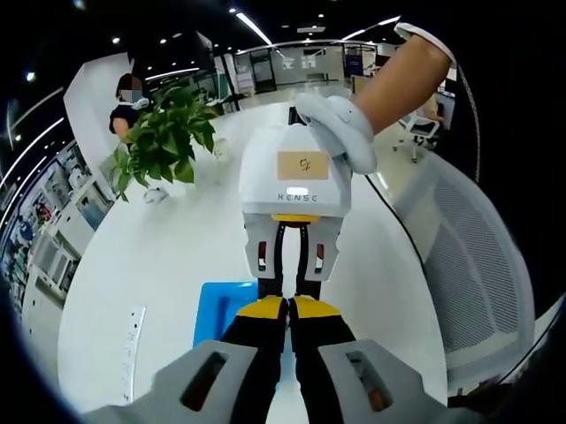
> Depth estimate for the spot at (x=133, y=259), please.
0.391 m
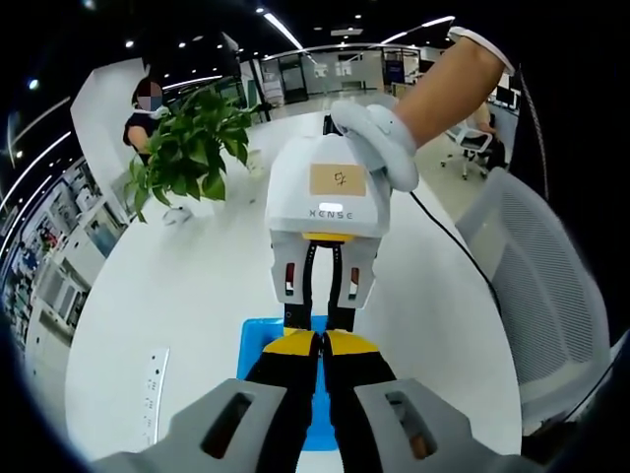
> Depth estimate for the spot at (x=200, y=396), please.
0.207 m
